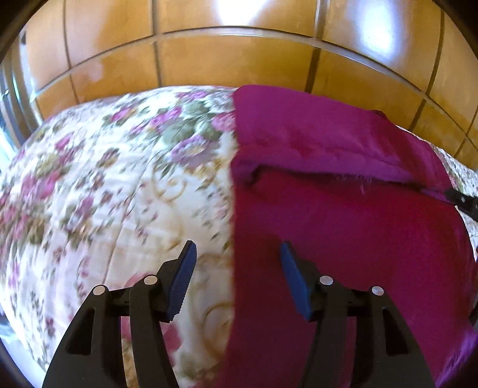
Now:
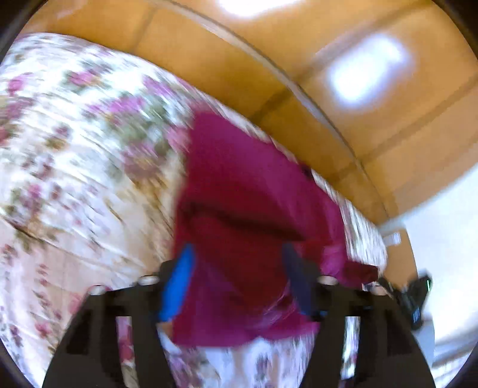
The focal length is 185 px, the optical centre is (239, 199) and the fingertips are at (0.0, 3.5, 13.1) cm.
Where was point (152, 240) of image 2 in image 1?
[208, 215]
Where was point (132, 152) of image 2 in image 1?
[181, 148]
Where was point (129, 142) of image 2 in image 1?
[176, 141]
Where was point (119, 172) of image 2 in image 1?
[171, 166]
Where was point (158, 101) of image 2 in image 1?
[197, 103]
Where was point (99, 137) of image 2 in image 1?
[145, 146]
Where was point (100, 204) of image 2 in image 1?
[149, 196]
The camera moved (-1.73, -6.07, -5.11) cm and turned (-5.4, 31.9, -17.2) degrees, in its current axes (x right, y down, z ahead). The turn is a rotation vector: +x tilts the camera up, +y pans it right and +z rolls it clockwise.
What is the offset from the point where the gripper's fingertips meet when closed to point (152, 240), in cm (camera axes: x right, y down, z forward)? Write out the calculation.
In image 1: (208, 215)
Lens distortion: too large to triangulate
Estimated depth ~ 17.3 cm
Right of the camera ~ -9.0 cm
Down from the camera ~ 4.2 cm
Offset = (right, down, depth) - fingertips = (-9.0, 4.2, 17.3) - (0.0, 3.5, 13.1) = (-9.0, 0.7, 4.2) cm
Would the fingertips close on that exact spot? no
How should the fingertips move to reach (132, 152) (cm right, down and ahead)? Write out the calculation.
In image 1: (181, 148)
Lens distortion: significant, but it mostly cancels in the depth
With the camera's turn undone = (181, 148) rotated by (5.4, -31.9, 17.2) degrees = (55, 59)
Parallax in y = 59 - 152 = -93 px
Pixels from centre = 59 - 199 = -140 px
Depth = (focal length * move down - pixels from centre * move ahead) / parallax = (185 * (-6.07) - (-140) * (-5.11)) / (-93) = (-1122.95 - 715.4) / (-93) = -1838.35 / (-93) = 19.8 cm
Right of the camera ~ -13.4 cm
Down from the camera ~ -5.9 cm
Offset = (right, down, depth) - fingertips = (-13.4, -5.9, 19.8) - (0.0, 3.5, 13.1) = (-13.4, -9.4, 6.7) cm
Would the fingertips close on that exact spot? no
